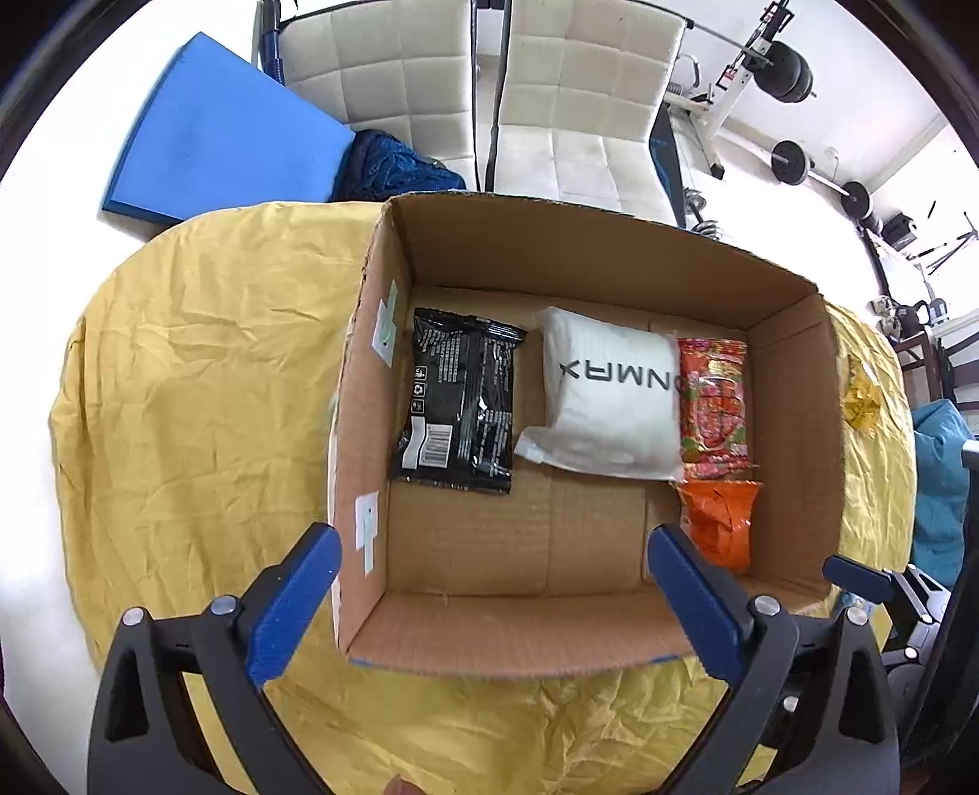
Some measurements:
Would the black packet go between two walls 6 in apart?

yes

wondering how long the black packet is
Round it.

approximately 5 in

please estimate depth for the cardboard box
Round it.

approximately 10 in

what is distance between the white foam pouch at (610, 379) and the black packet at (453, 443)
Round it.

approximately 4 in

Say the depth of the yellow cloth. Round it.

approximately 10 in

